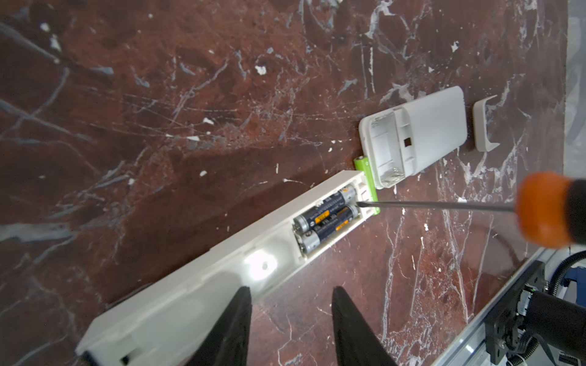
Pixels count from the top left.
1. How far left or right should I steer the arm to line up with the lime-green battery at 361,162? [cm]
right 5.3
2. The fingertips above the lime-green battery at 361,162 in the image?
no
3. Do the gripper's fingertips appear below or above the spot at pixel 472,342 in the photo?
above
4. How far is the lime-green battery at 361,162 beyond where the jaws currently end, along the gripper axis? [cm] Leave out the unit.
7.9
